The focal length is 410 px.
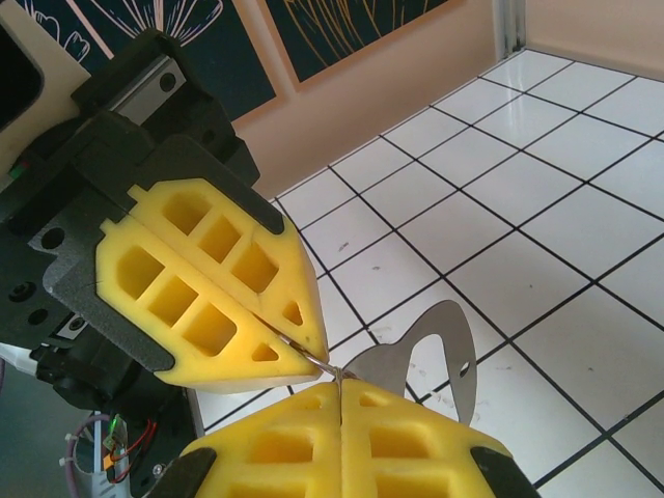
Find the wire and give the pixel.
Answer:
[323,364]

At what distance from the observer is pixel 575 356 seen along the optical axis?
0.345 m

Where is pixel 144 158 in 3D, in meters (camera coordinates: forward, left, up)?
(0.109, 0.050, 0.025)

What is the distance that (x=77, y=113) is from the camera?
12.7cm

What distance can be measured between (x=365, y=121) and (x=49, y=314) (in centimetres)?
66.7

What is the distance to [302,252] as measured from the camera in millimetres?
112

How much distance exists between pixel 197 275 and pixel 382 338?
339 millimetres

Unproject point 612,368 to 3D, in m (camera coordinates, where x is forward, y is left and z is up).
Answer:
(0.329, -0.228, -0.094)

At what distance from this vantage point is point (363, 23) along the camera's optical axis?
643 mm

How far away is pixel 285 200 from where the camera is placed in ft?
2.117

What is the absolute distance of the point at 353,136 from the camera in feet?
2.398

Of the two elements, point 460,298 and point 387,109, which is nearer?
point 460,298

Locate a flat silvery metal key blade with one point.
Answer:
[457, 363]

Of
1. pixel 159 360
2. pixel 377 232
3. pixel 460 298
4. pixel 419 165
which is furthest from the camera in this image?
pixel 419 165

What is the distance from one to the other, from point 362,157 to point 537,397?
43.6 centimetres

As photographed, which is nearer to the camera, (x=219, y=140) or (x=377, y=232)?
(x=219, y=140)

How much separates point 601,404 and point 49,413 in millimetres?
605

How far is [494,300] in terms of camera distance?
1.331 feet

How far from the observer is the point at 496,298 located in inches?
16.02
